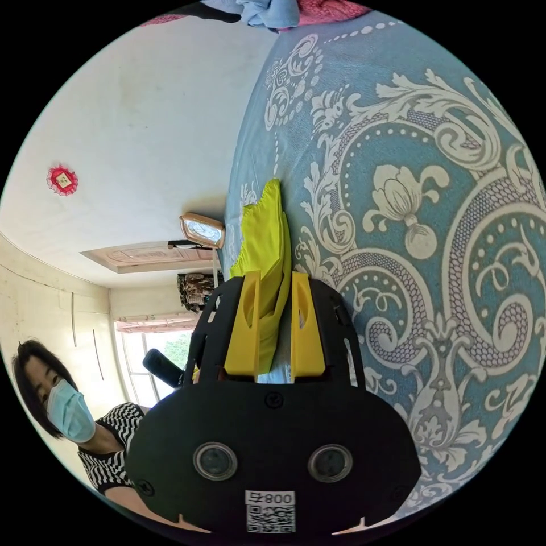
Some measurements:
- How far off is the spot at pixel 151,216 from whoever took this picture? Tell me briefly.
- The spot at pixel 151,216 sits 92.2 centimeters from the camera.
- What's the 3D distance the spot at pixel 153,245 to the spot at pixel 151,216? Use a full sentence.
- The vector from the spot at pixel 153,245 to the spot at pixel 151,216 has a length of 61.2 centimeters.
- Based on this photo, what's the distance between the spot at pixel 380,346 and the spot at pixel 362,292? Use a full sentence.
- A string stretched from the spot at pixel 380,346 to the spot at pixel 362,292 would measure 4.1 centimeters.
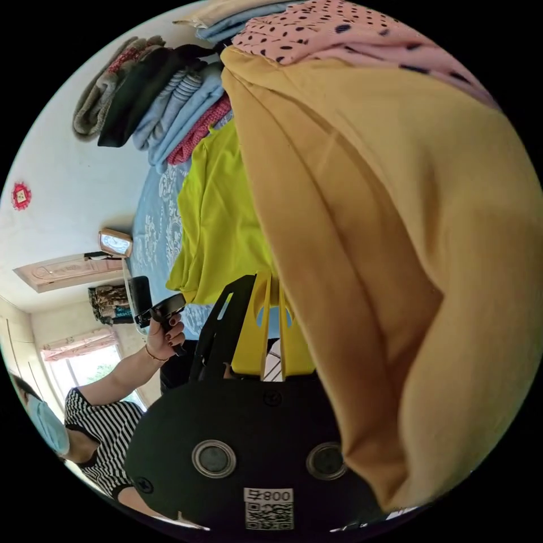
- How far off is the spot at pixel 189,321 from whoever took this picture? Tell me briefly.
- The spot at pixel 189,321 sits 45.6 centimeters from the camera.
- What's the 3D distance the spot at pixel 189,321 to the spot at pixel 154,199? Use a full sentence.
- The vector from the spot at pixel 189,321 to the spot at pixel 154,199 has a length of 62.7 centimeters.
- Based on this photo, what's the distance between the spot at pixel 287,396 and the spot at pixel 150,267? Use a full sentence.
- A string stretched from the spot at pixel 287,396 to the spot at pixel 150,267 would measure 98.8 centimeters.
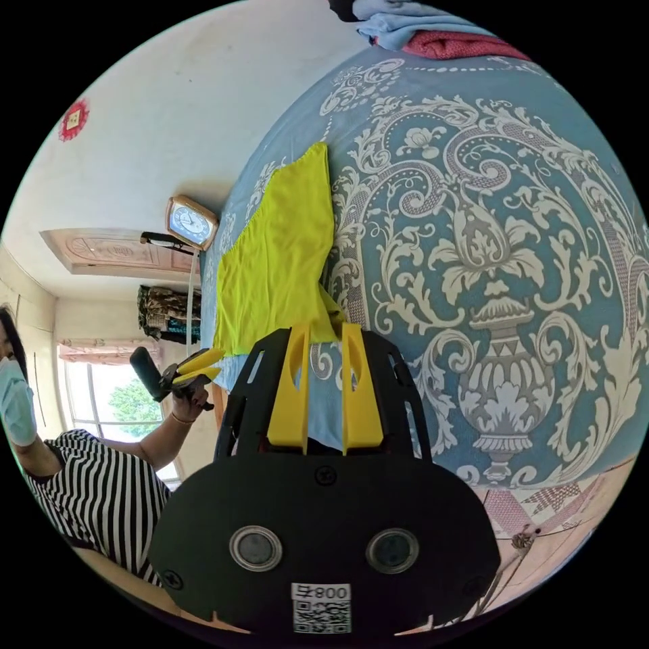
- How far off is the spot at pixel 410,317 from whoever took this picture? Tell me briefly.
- The spot at pixel 410,317 sits 14.9 centimeters from the camera.
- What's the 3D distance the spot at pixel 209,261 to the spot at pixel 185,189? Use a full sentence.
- The vector from the spot at pixel 209,261 to the spot at pixel 185,189 has a length of 46.5 centimeters.
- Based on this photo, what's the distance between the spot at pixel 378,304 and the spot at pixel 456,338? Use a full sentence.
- A string stretched from the spot at pixel 378,304 to the spot at pixel 456,338 would measure 7.7 centimeters.
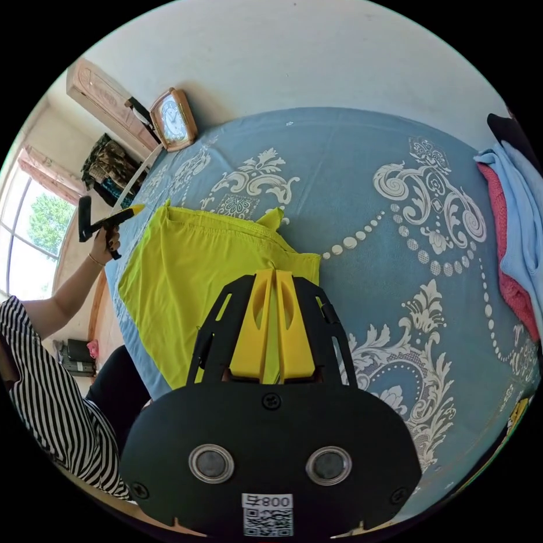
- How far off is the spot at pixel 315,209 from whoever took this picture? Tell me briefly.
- The spot at pixel 315,209 sits 25.8 centimeters from the camera.
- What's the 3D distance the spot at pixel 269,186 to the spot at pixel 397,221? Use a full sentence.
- The vector from the spot at pixel 269,186 to the spot at pixel 397,221 has a length of 25.1 centimeters.
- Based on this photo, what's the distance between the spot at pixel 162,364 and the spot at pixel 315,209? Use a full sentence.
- A string stretched from the spot at pixel 162,364 to the spot at pixel 315,209 would measure 43.1 centimeters.
